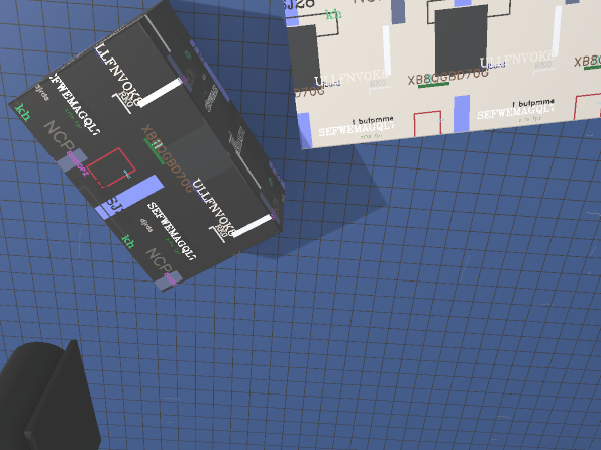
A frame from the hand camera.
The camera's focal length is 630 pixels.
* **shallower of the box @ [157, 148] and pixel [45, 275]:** box @ [157, 148]
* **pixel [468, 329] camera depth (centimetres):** 43.0
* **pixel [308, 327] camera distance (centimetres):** 42.9
